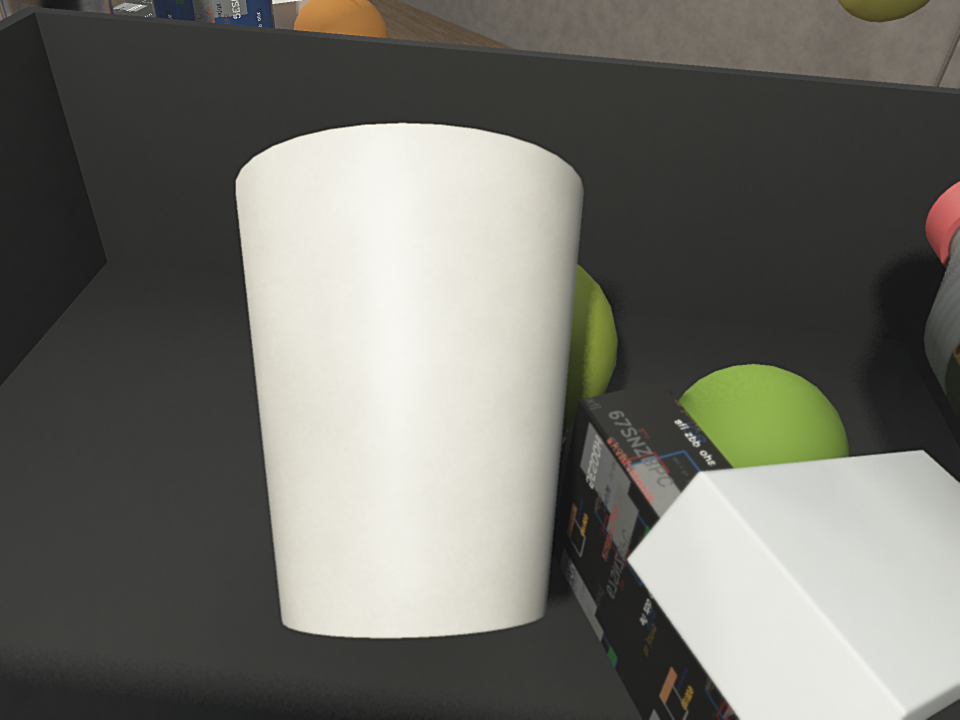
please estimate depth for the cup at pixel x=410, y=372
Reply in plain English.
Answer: Around 0.162 m.
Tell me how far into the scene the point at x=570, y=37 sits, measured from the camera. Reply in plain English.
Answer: It's about 3.270 m away.
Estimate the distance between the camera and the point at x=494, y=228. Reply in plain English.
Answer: 0.168 m or so.
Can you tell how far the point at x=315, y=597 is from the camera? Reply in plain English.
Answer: That's 0.166 m.
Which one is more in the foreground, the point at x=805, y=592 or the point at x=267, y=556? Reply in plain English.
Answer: The point at x=805, y=592.
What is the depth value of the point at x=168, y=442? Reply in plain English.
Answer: Looks like 0.293 m.
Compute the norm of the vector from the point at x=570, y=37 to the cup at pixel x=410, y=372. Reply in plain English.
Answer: It's about 3.416 m.
